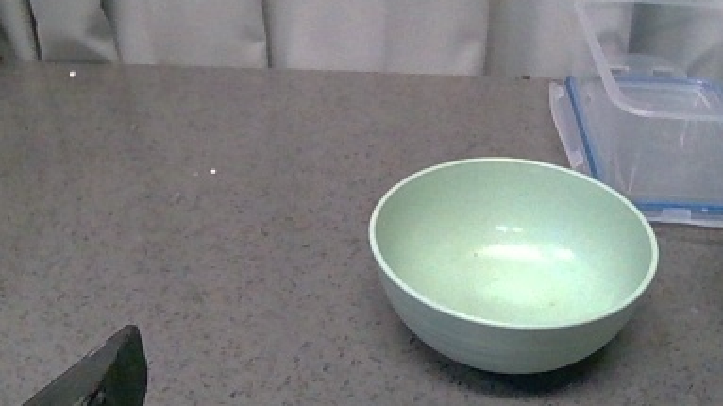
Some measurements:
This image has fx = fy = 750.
The green bowl at x=518, y=263 lies ahead of the gripper tips, along the gripper axis, by 26 cm.
The green bowl at x=518, y=263 lies to the gripper's right.
